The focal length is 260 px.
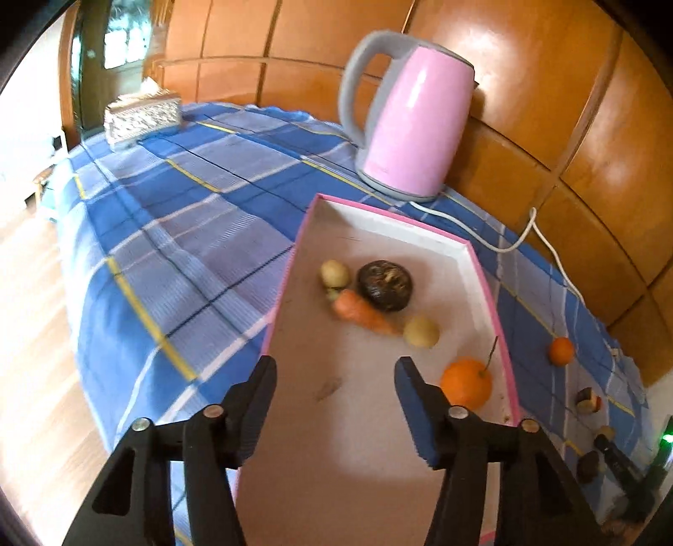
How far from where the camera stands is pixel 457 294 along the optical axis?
0.247 metres

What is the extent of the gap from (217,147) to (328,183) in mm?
218

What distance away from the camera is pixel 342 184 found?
0.339m

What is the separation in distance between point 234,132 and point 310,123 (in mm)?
186

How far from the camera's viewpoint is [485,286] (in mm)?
228

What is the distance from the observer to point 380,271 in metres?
0.205

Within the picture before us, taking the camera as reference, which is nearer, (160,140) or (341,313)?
(341,313)

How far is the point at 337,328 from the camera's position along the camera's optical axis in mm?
189

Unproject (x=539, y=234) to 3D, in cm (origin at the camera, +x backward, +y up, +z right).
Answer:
(-34.7, 10.4, 36.7)

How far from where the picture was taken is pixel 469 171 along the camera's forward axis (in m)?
0.418

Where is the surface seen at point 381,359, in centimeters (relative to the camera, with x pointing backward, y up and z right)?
(-18.1, -4.9, 3.4)

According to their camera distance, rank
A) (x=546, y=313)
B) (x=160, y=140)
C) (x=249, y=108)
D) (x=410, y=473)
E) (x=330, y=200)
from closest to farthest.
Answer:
1. (x=410, y=473)
2. (x=330, y=200)
3. (x=546, y=313)
4. (x=160, y=140)
5. (x=249, y=108)

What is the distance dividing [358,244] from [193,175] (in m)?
0.249

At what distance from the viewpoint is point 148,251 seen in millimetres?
191

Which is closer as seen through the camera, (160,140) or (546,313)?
(546,313)

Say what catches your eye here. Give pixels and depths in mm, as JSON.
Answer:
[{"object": "carrot", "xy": [361, 314], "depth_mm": 185}, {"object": "pink kettle", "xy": [410, 122], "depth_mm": 267}, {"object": "stem", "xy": [492, 352], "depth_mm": 182}, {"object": "pale round fruit", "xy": [421, 332], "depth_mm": 186}, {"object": "pink-rimmed tray", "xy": [449, 308], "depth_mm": 231}]

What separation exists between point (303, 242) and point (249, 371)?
0.114 meters

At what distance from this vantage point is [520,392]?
7.67 inches
